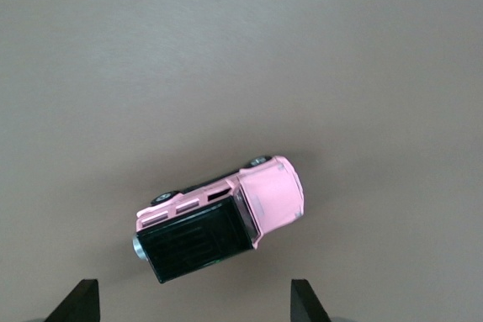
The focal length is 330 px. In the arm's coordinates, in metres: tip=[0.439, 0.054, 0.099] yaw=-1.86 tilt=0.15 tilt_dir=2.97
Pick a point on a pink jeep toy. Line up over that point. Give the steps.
Pink jeep toy: at (193, 226)
Spot straight below the gripper: (199, 232)
Error right in the picture: about -0.004 m
Error up in the picture: about 0.004 m
Picture right, in the arm's axes = (cos(yaw), sin(yaw)) = (cos(-1.86), sin(-1.86)) = (-0.285, -0.958)
Picture up, in the arm's axes = (-sin(yaw), cos(yaw)) = (0.958, -0.285)
Move = error right * picture right + error up * picture up = -0.004 * (-0.285, -0.958) + 0.004 * (0.958, -0.285) = (0.005, 0.003) m
Target = tip + move = (0.439, 0.054) + (0.005, 0.003) = (0.444, 0.057) m
Length of the move = sqrt(0.005^2 + 0.003^2) = 0.006 m
Lined up to begin with (within 0.02 m)? 0.006 < 0.02, so yes
